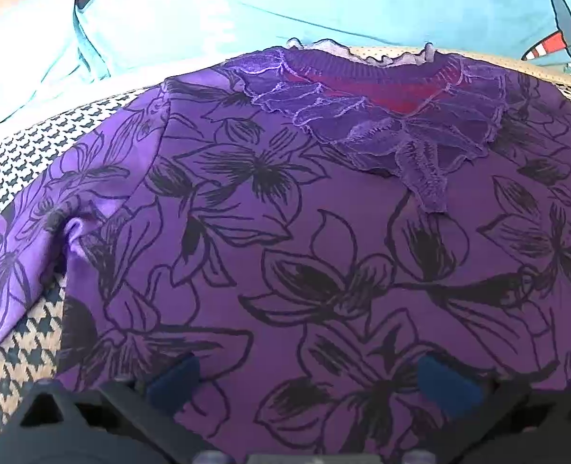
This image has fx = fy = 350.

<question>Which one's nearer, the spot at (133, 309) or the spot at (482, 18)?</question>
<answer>the spot at (133, 309)</answer>
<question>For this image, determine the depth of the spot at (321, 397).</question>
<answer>Roughly 136 millimetres from the viewpoint.</answer>
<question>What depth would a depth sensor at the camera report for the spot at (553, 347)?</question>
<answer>Its depth is about 133 millimetres.</answer>
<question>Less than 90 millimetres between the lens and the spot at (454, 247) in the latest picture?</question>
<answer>no</answer>
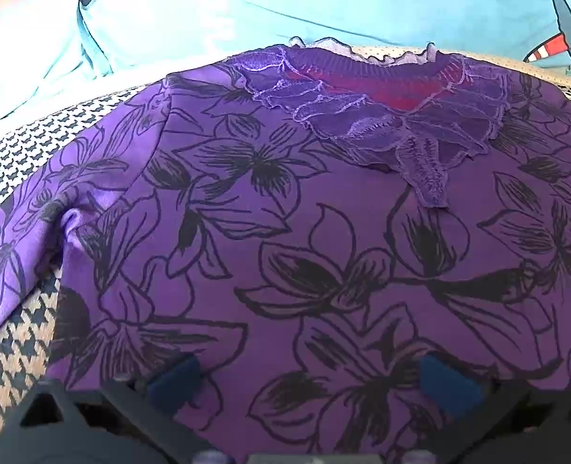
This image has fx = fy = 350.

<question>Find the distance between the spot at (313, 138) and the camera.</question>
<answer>I'd estimate 243 millimetres.</answer>
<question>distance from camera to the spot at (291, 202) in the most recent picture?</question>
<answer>Roughly 206 millimetres.</answer>
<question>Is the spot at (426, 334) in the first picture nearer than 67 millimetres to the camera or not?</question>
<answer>no</answer>
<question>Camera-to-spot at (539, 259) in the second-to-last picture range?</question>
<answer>Approximately 168 millimetres.</answer>
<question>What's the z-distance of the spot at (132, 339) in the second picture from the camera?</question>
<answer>Its depth is about 154 millimetres.</answer>
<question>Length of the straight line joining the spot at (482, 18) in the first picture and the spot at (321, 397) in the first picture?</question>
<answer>Around 454 millimetres, point to point.</answer>
